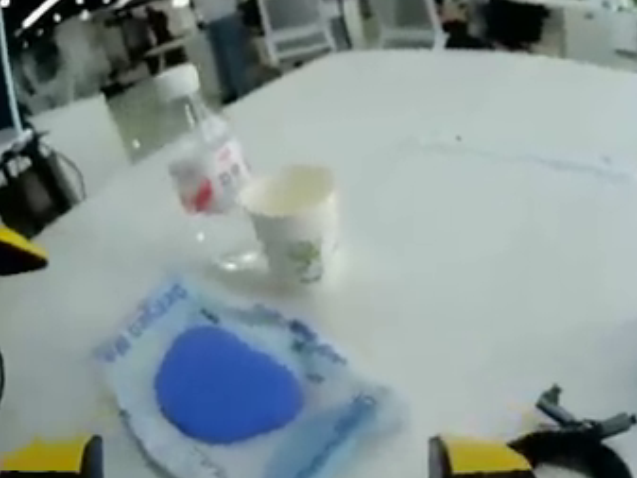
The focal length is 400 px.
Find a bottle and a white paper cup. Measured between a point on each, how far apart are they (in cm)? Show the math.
Bottle: pixel (208, 169), depth ≈ 29.6 cm
White paper cup: pixel (288, 240), depth ≈ 27.0 cm
Offset in the image plane ≈ 8.1 cm
Depth offset = 29.6 - 27.0 = 2.6 cm
Distance = √(offset in the image plane² + depth offset²) = √(8.1² + 2.6²) = 8.5 cm
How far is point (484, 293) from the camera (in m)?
0.255
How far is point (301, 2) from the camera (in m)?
2.356
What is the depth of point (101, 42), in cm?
432.7
